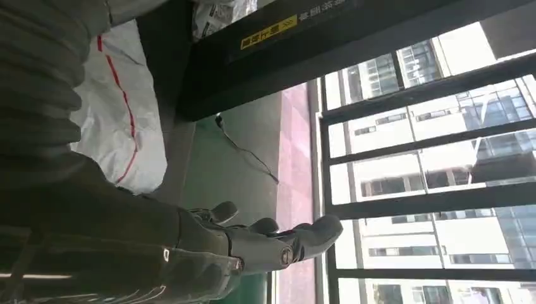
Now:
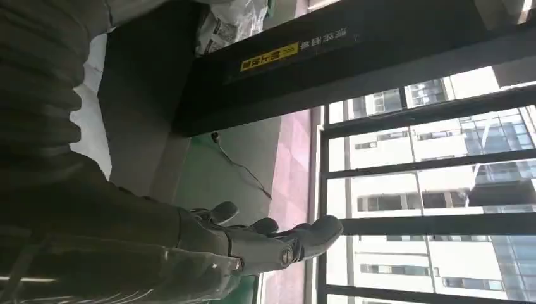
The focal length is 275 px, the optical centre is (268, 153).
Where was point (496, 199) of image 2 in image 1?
[498, 174]
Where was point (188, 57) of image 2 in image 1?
[185, 43]
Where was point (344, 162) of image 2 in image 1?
[345, 147]
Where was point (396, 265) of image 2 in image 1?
[404, 247]
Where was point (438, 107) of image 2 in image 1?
[434, 85]
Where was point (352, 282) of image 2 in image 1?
[361, 264]
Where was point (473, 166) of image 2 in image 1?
[474, 142]
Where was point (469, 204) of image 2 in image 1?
[472, 181]
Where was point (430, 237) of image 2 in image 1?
[435, 216]
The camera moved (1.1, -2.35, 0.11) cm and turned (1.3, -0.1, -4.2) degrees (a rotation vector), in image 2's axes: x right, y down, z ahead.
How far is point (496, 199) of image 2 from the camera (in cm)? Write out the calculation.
In image 1: (498, 174)
Lens distortion: small
Corrected for the turn = (498, 174) rotated by (-1.3, 0.1, 4.2) degrees = (497, 197)
Shift in y = 197 - 199 = -2 px, too small to triangulate
Estimated depth ≈ 216.1 cm
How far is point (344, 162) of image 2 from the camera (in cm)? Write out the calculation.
In image 1: (345, 147)
Lens distortion: small
Corrected for the turn = (345, 147) rotated by (-1.3, 0.1, 4.2) degrees = (346, 159)
Shift in y = 159 - 162 = -3 px, too small to triangulate
Estimated depth ≈ 283.3 cm
